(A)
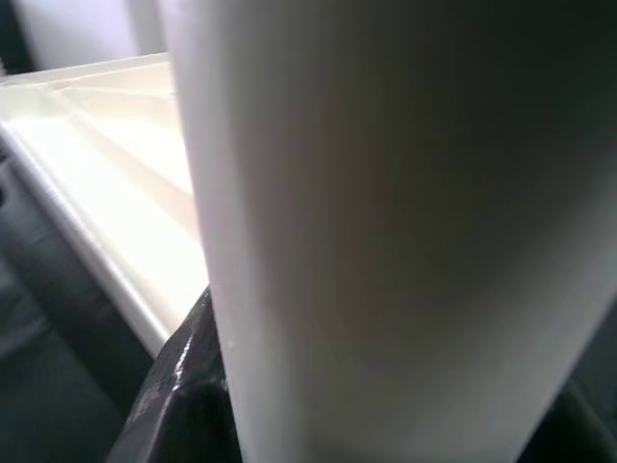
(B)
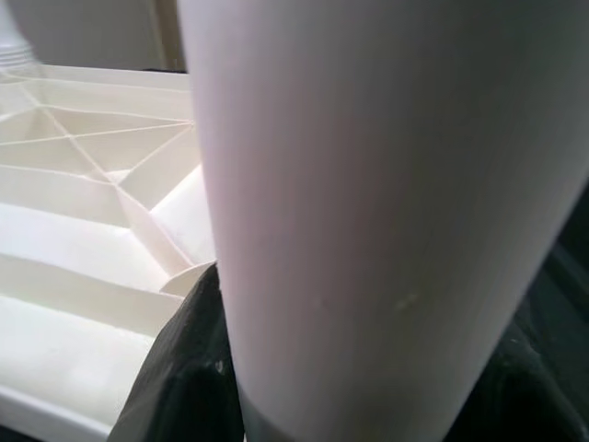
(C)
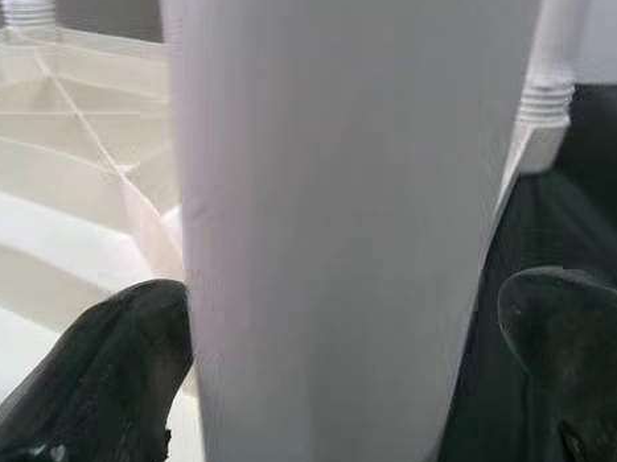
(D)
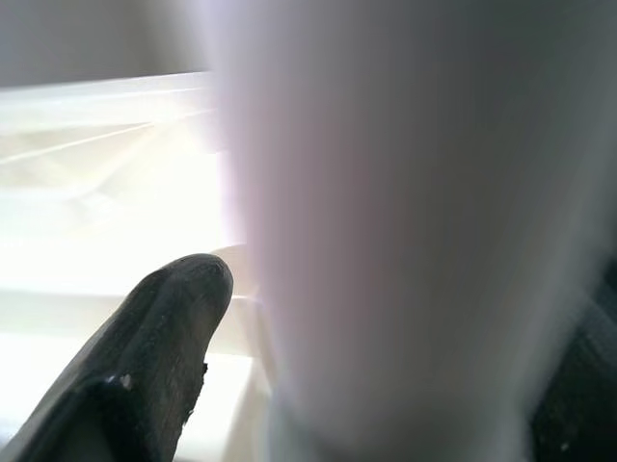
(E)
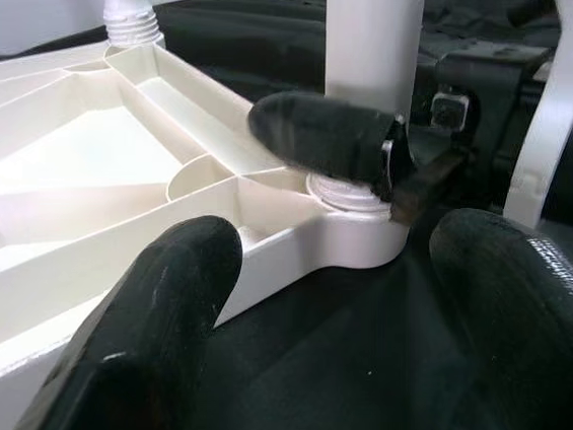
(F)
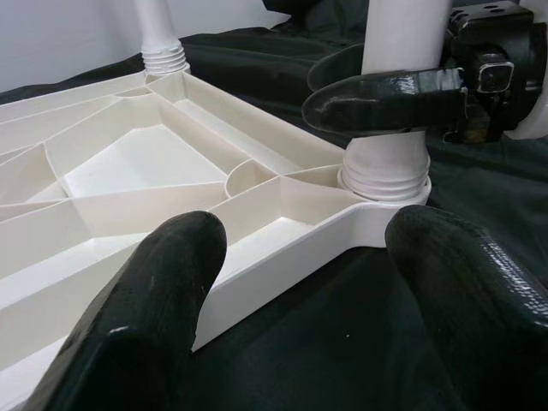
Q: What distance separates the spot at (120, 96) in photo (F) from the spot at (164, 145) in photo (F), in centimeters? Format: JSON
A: {"value_cm": 7.4}
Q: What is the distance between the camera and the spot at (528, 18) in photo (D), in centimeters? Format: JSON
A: {"value_cm": 8.7}
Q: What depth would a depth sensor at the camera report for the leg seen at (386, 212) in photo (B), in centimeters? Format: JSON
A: {"value_cm": 4.6}
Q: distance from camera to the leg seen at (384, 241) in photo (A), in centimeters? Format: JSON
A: {"value_cm": 4.7}
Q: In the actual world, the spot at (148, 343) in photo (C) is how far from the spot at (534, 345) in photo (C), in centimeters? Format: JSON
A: {"value_cm": 5.6}
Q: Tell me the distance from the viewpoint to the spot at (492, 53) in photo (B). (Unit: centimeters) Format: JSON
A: {"value_cm": 3.7}
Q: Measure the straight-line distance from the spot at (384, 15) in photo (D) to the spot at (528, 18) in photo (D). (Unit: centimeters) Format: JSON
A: {"value_cm": 3.3}
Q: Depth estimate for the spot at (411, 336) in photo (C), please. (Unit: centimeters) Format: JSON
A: {"value_cm": 5.9}
